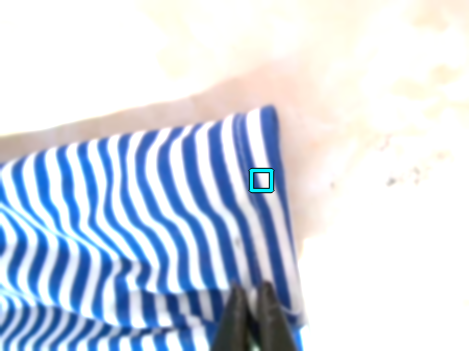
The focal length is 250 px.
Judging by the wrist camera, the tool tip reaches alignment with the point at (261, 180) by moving up.
